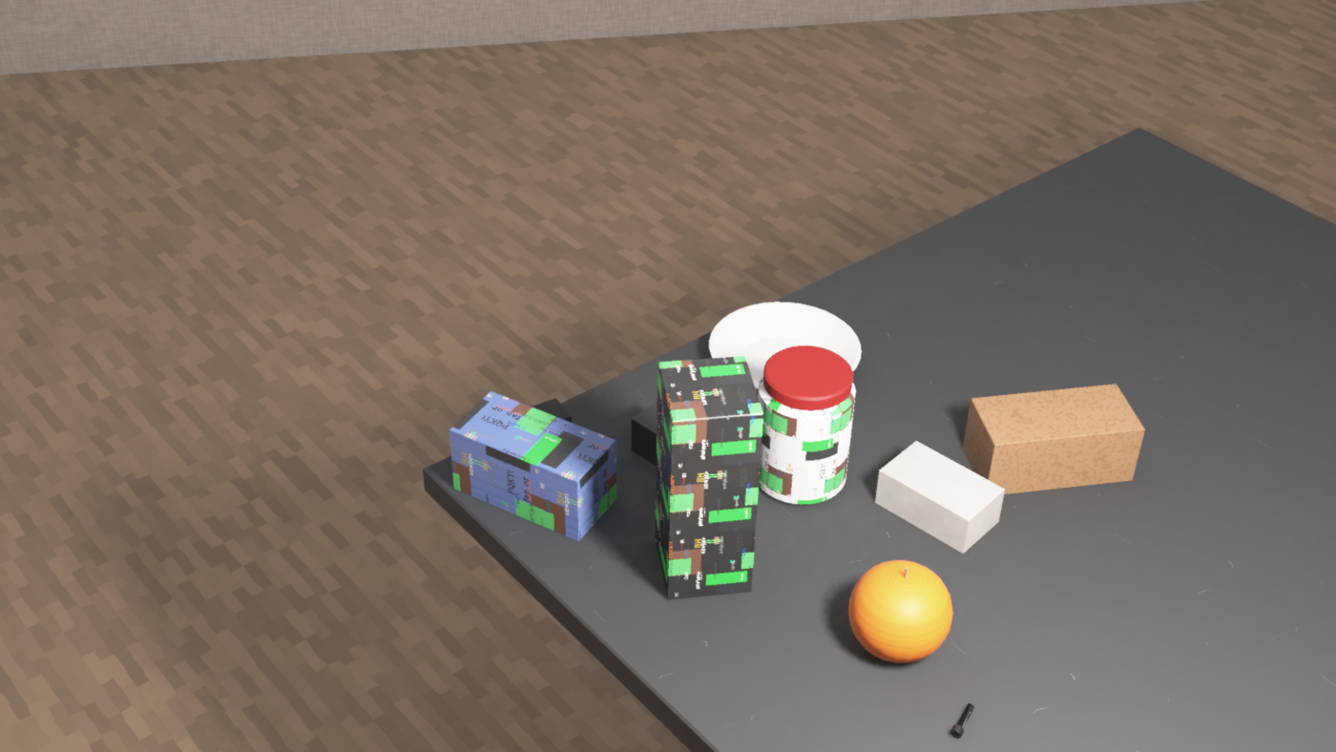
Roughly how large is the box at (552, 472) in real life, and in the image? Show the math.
Real span: about 15.6 cm
Endpoints: (450, 431), (615, 498)
Span in the image = sqrt((615 - 450)^2 + (498 - 431)^2) = 178 px
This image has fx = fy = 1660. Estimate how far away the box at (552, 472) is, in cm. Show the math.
Distance = focal length * real span / span in the image = 1660 * 15.6 / 178 = 145.5 cm
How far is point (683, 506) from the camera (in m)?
1.315
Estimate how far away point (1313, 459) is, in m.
1.535
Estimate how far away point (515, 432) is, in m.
1.437
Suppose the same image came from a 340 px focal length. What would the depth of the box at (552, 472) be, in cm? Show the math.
Distance = focal length * real span / span in the image = 340 * 15.6 / 178 = 29.8 cm
